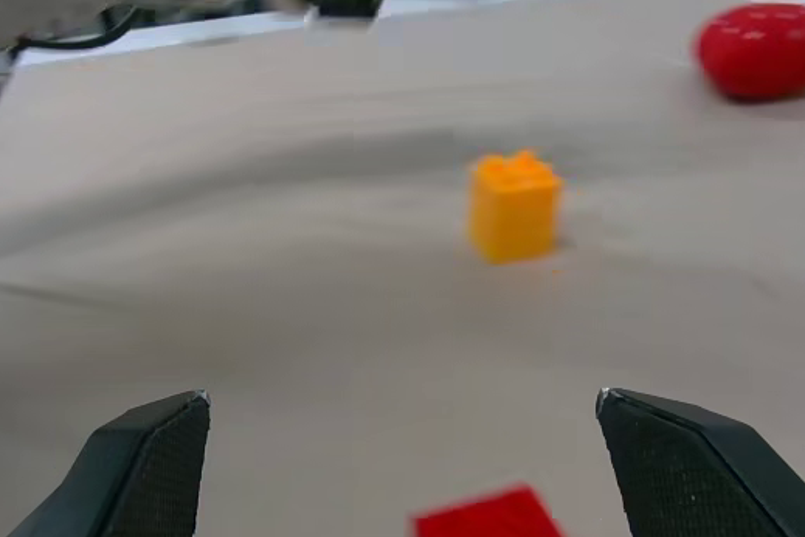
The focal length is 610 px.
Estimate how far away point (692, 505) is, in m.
0.076
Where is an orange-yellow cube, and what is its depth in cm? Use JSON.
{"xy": [514, 190], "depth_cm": 26.9}
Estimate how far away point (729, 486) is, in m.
0.068
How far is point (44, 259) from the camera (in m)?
0.318
